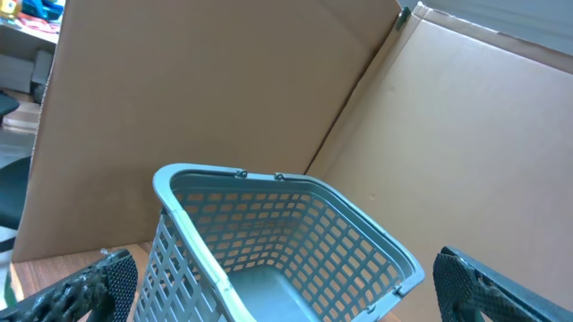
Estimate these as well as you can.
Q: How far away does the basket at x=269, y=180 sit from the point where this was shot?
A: 541 mm.
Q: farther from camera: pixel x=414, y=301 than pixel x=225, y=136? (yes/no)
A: Yes.
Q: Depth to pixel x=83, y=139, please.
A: 445 mm.
